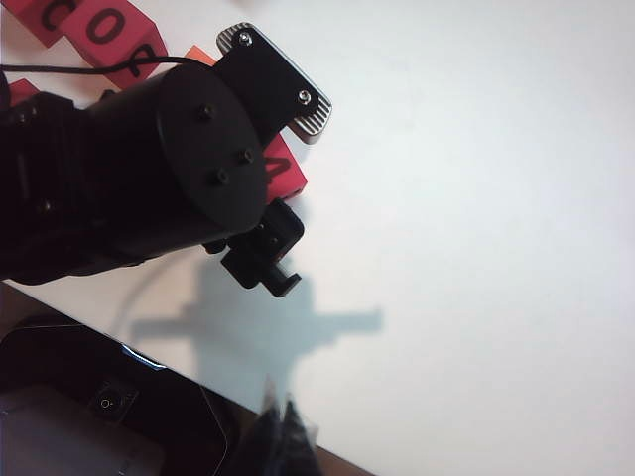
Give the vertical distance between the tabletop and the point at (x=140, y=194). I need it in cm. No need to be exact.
25
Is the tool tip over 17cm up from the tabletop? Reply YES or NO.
YES
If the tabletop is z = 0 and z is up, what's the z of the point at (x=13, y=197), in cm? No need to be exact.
24
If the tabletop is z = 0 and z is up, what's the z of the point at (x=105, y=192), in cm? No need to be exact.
25
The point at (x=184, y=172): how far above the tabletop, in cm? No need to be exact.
25
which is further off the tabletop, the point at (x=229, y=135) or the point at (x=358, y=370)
point at (x=229, y=135)
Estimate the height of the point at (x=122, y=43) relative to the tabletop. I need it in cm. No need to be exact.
5
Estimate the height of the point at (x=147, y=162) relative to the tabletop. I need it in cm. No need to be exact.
25
